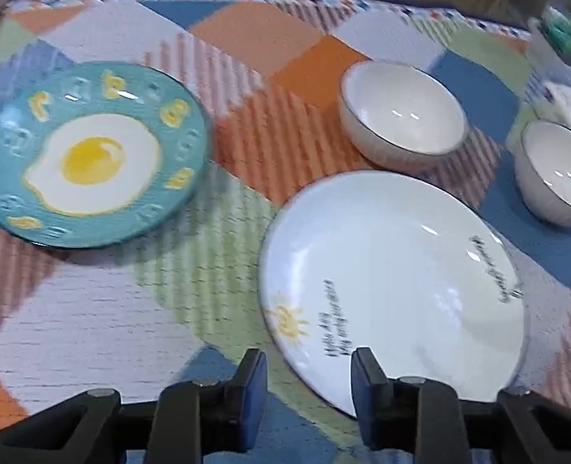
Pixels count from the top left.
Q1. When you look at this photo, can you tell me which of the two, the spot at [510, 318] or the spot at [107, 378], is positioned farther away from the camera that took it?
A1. The spot at [510, 318].

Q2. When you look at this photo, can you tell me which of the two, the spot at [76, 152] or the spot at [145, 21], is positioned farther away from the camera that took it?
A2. The spot at [145, 21].

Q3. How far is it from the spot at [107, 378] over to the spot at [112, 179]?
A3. Approx. 6.2 in.

